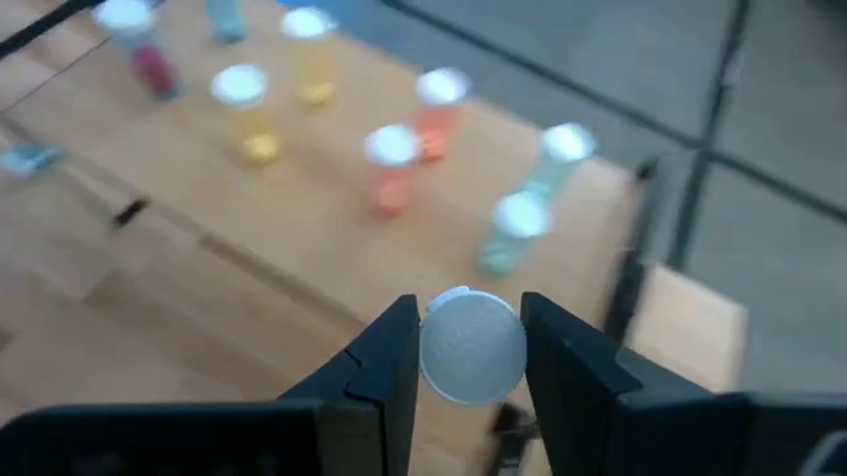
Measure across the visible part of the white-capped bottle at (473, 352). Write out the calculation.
Real span ≈ 2.7 cm
Opposite edges: (473, 288), (473, 405)
Span in pixels = 405 - 288 = 117 px
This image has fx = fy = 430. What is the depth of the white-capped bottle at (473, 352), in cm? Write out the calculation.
Distance = focal length × real span / span in pixels = 430 × 2.7 / 117 = 9.9 cm
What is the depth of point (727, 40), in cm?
207.3
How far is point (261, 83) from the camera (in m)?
0.241
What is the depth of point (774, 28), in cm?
217.8
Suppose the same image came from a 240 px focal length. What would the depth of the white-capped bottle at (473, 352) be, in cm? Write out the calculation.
Distance = focal length × real span / span in pixels = 240 × 2.7 / 117 = 5.5 cm
